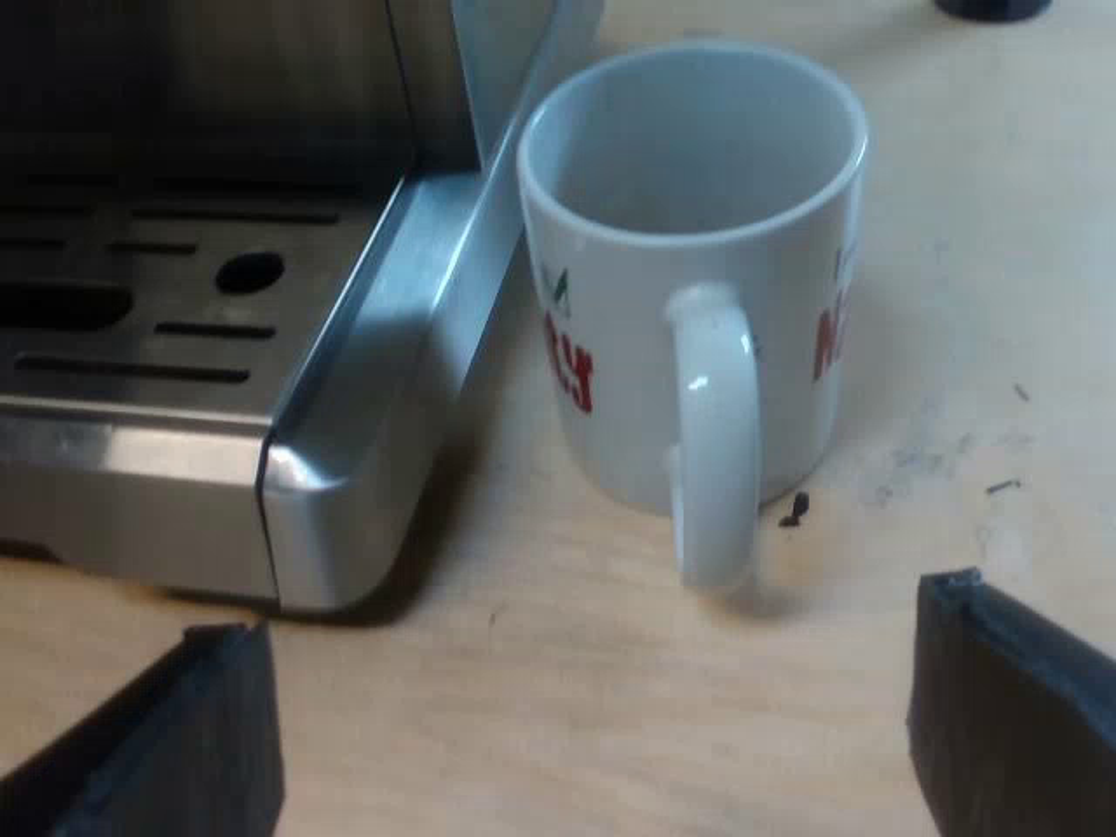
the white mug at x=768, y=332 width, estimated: 0.076 metres
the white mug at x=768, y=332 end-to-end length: 0.124 metres
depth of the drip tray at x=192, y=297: 0.291 metres
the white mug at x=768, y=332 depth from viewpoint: 0.248 metres
